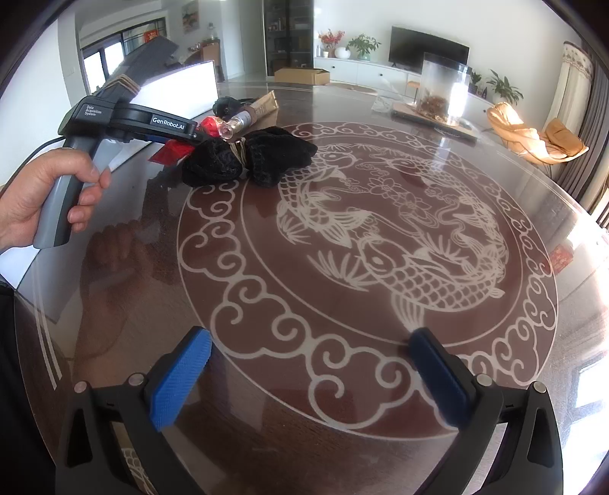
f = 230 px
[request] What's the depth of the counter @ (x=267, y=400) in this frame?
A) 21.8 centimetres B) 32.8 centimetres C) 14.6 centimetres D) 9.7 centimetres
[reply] D)
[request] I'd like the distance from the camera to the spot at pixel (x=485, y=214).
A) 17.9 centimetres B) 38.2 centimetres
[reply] A)
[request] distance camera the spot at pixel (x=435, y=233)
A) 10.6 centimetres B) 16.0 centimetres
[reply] B)
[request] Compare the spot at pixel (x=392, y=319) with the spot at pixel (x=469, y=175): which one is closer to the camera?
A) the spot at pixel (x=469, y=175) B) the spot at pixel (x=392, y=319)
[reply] B)
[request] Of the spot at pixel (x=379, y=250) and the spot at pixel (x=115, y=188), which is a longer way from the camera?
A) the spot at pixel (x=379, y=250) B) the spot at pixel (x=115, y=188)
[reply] B)
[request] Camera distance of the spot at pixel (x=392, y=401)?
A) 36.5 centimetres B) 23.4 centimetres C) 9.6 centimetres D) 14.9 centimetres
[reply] C)
